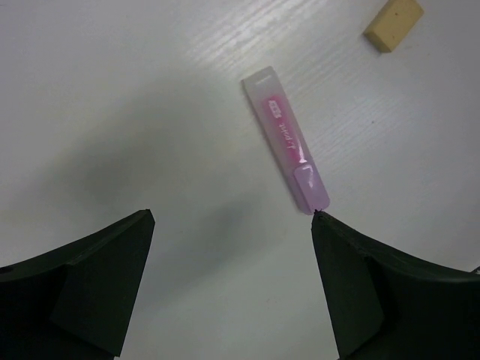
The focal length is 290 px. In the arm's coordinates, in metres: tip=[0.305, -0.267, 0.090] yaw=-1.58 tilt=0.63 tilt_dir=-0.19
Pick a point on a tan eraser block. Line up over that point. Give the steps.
Tan eraser block: at (399, 15)
Where the gripper would land: (220, 179)
Gap right in the picture ≈ 0.122 m
Gap up in the picture ≈ 0.113 m
Picture right, in the arm's axes = (cos(yaw), sin(yaw)) = (cos(-1.58), sin(-1.58)) = (-0.009, -1.000)
Picture up, in the arm's axes = (-sin(yaw), cos(yaw)) = (1.000, -0.009)
Move = gap right × picture right + gap up × picture up = 0.122 × (-0.009, -1.000) + 0.113 × (1.000, -0.009) = (0.112, -0.123) m
New position = tip + move = (0.305, -0.267) + (0.112, -0.123) = (0.417, -0.390) m
Length of the move = √(0.112² + (-0.123)²) = 0.166 m
Lined up already (within 0.02 m)? 0.166 ≥ 0.02, so no
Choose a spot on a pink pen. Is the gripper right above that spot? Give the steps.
Pink pen: at (264, 89)
Where the gripper would land: (220, 179)
Gap right in the picture ≈ 0.032 m
Gap up in the picture ≈ 0.065 m
Picture right, in the arm's axes = (cos(yaw), sin(yaw)) = (cos(-1.58), sin(-1.58)) = (-0.009, -1.000)
Picture up, in the arm's axes = (-sin(yaw), cos(yaw)) = (1.000, -0.009)
Move = gap right × picture right + gap up × picture up = 0.032 × (-0.009, -1.000) + 0.065 × (1.000, -0.009) = (0.065, -0.033) m
New position = tip + move = (0.305, -0.267) + (0.065, -0.033) = (0.370, -0.300) m
Length of the move = √(0.065² + (-0.033)²) = 0.073 m
Lined up (within 0.02 m)? 0.073 ≥ 0.02, so no
